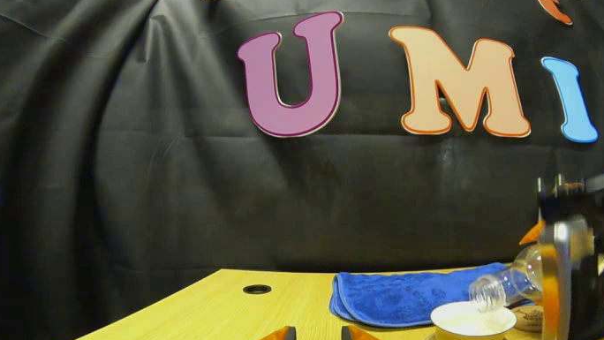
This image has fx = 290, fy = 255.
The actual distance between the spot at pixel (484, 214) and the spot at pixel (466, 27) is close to 560 millimetres.
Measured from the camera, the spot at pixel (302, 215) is 627 millimetres away.
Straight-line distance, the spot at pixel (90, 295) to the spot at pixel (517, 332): 850 millimetres.
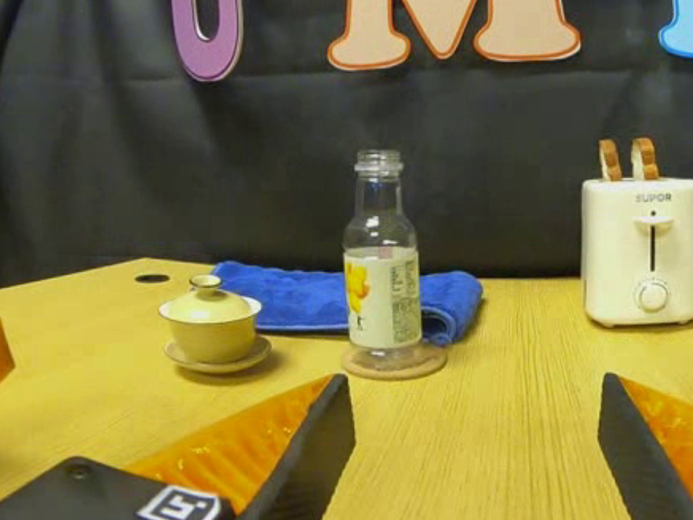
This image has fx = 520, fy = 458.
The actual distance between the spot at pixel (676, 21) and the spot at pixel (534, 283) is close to 518 millimetres.
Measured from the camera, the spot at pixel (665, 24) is 562 millimetres away.
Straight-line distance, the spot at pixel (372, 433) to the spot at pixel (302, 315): 252 millimetres.
